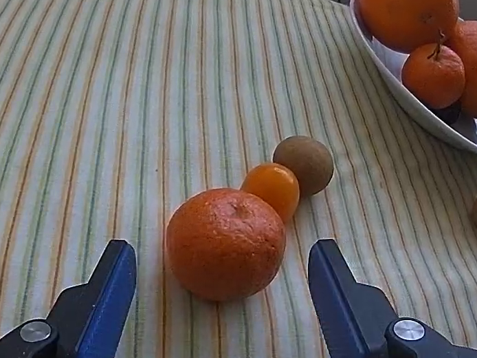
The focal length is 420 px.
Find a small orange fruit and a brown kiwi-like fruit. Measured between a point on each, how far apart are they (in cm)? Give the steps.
Small orange fruit: at (271, 189), depth ≈ 15.2 cm
Brown kiwi-like fruit: at (304, 165), depth ≈ 16.8 cm
Offset in the image plane ≈ 1.7 cm
Depth offset = 16.8 - 15.2 = 1.6 cm
Distance = √(offset in the image plane² + depth offset²) = √(1.7² + 1.6²) = 2.3 cm
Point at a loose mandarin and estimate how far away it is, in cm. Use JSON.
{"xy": [226, 253], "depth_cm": 12.1}
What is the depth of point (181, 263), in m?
0.12
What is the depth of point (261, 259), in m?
0.12
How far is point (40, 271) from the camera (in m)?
0.13
